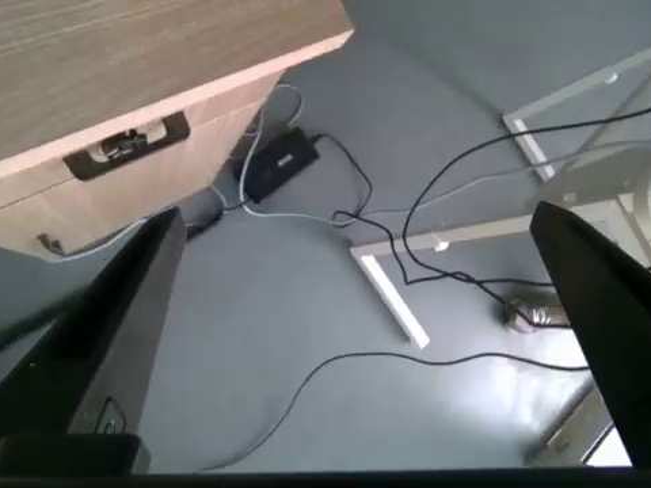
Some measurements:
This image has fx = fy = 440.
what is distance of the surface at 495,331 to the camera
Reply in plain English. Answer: It's about 1.40 m away.
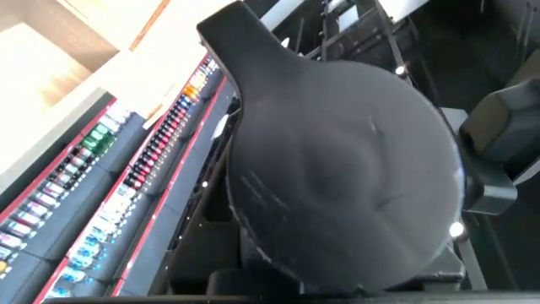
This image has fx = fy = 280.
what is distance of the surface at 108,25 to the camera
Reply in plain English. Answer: It's about 0.77 m away.
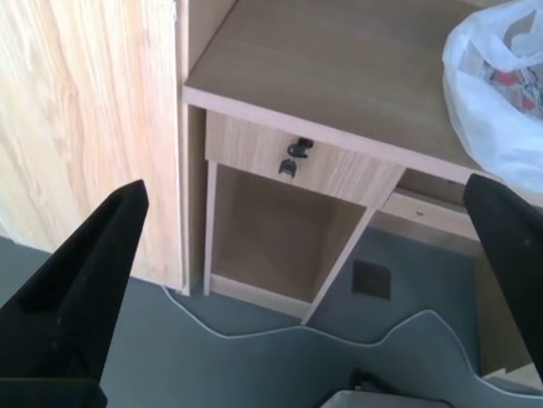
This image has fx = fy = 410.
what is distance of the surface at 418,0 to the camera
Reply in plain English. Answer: It's about 0.80 m away.
